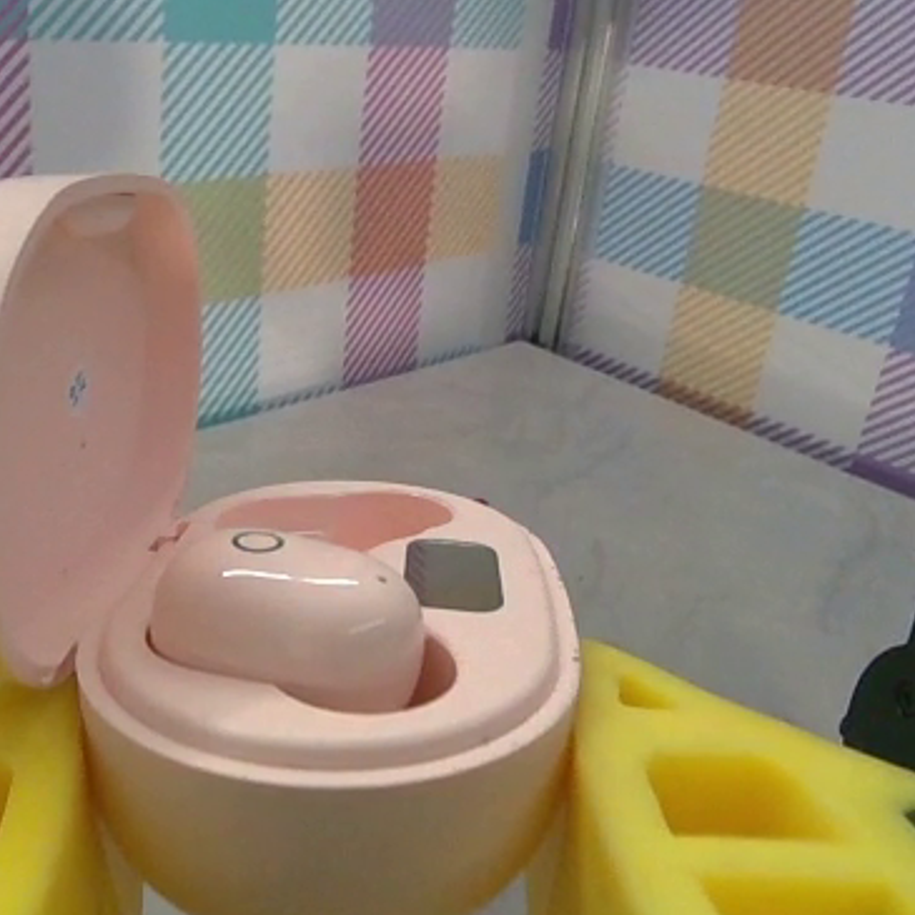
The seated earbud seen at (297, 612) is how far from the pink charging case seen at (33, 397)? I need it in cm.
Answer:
The direct distance between the pink charging case seen at (33, 397) and the seated earbud seen at (297, 612) works out to 2.6 cm.
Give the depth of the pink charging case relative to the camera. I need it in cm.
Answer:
The distance from the camera to the pink charging case is 7.4 cm.
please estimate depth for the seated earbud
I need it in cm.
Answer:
Judging by eye, the seated earbud is 6.9 cm from the camera.
